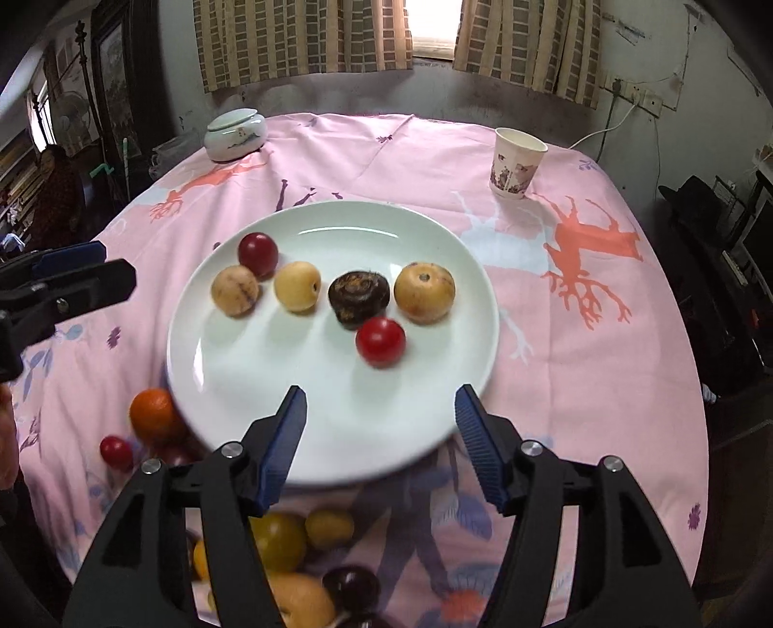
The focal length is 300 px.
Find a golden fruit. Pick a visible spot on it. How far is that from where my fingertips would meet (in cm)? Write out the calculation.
Where the fingertips would meet: at (385, 397), depth: about 12.9 cm
Golden fruit: at (425, 289), depth: about 20.9 cm
Ahead = object depth - fingertip depth = 20.9 - 12.9 = 8.0 cm
Right of the fingertips: about 2.9 cm
Down from the fingertips: about -5.5 cm
Total distance = sqrt(ahead^2 + right^2 + down^2) = sqrt(8.0^2 + 2.9^2 + (-5.5)^2) = 10.1 cm
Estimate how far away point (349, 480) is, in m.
0.14
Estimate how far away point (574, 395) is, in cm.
18.2
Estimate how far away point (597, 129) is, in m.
0.68
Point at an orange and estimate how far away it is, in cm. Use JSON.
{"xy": [157, 423], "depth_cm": 14.7}
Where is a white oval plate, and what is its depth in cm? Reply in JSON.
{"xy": [371, 421], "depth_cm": 18.1}
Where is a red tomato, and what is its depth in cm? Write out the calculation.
Position in the image: (379, 338)
Edge pixels: (364, 323), (398, 358)
Size in the image = sqrt((398 - 364)^2 + (358 - 323)^2) = 49 px
True size: about 3.3 cm
Depth = focal length * true size / size in the image = 300 * 3.3 / 49 = 20.2 cm
